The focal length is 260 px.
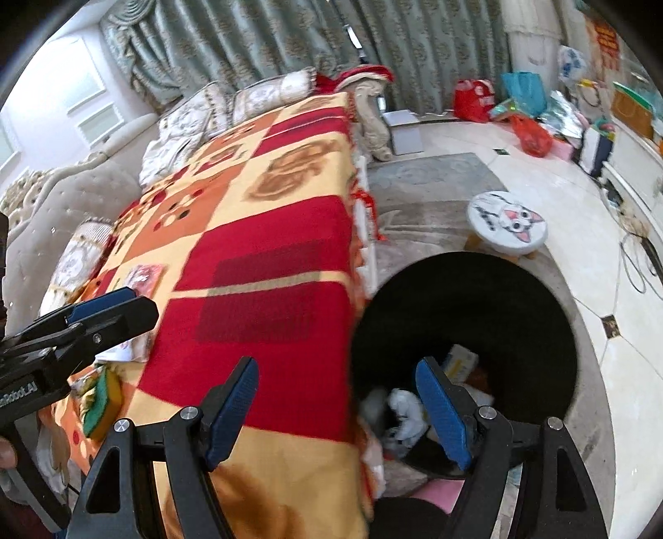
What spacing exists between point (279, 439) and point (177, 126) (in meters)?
2.211

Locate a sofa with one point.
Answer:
(50,207)

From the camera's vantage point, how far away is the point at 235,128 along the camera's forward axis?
0.906 m

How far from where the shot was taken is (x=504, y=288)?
0.722 ft

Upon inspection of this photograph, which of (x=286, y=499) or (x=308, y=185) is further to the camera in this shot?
(x=308, y=185)

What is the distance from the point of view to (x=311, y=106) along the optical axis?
0.700 metres

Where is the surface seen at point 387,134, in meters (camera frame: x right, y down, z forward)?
(0.292, -0.867, 1.161)

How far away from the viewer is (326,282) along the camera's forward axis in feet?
0.772

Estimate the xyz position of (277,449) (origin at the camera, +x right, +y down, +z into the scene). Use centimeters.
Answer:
(-4.1, 11.2, 15.9)

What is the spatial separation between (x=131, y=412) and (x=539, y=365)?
0.447 metres

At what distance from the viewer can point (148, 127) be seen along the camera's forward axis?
1384mm

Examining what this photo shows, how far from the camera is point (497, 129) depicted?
1248 millimetres

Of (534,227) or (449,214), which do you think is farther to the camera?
(449,214)

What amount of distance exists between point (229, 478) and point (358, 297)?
0.687 feet

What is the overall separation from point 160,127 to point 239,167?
6.366 feet

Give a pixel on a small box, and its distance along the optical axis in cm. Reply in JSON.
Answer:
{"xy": [458, 363], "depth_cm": 33.4}

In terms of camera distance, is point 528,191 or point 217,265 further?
point 528,191

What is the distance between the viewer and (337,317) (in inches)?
8.41

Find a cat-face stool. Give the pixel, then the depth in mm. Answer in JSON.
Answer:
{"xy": [506, 224], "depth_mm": 598}

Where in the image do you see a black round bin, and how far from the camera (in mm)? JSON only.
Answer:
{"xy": [497, 307], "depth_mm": 240}

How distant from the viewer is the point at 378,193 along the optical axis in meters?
1.093

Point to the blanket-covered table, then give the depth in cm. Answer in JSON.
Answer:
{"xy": [265, 265], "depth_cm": 27.3}
